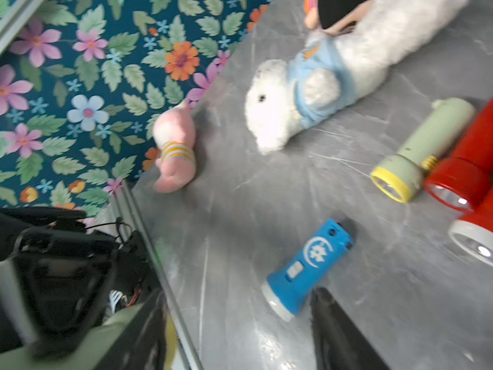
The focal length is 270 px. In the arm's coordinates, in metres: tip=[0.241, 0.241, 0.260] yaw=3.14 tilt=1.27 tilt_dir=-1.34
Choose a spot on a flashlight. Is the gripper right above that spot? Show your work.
Flashlight: at (398, 175)
Going straight down, the gripper lands at: (394, 368)
Offset right in the image ≈ 0.067 m
Offset up in the image ≈ 0.146 m
Image right, in the arm's axes = (cos(yaw), sin(yaw)) = (cos(3.14), sin(3.14)) = (-1.000, 0.002)
Image up, in the arm's axes = (-sin(yaw), cos(yaw)) = (-0.002, -1.000)
Move = offset right × image right + offset up × image up = 0.067 × (-1.000, 0.002) + 0.146 × (-0.002, -1.000) = (-0.067, -0.146) m
Goal = tip + move = (0.241, 0.241) + (-0.067, -0.146) = (0.174, 0.095) m
Distance to move = √((-0.067)² + (-0.146)²) = 0.161 m
Lined up (within 0.02 m)? 0.161 ≥ 0.02, so no
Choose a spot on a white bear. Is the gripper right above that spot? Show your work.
White bear: at (358, 53)
Going straight down, the gripper lands at: (394, 368)
Offset right in the image ≈ 0.084 m, after correcting for the viewing angle (in raw pixels, the point is left of the landing spot)
Offset up in the image ≈ 0.283 m
Image right, in the arm's axes = (cos(yaw), sin(yaw)) = (cos(3.14), sin(3.14)) = (-1.000, 0.002)
Image up, in the arm's axes = (-sin(yaw), cos(yaw)) = (-0.002, -1.000)
Move = offset right × image right + offset up × image up = 0.084 × (-1.000, 0.002) + 0.283 × (-0.002, -1.000) = (-0.085, -0.283) m
Goal = tip + move = (0.241, 0.241) + (-0.085, -0.283) = (0.156, -0.042) m
Distance to move = √((-0.085)² + (-0.283)²) = 0.295 m
Lined up (within 0.02 m)? 0.295 ≥ 0.02, so no
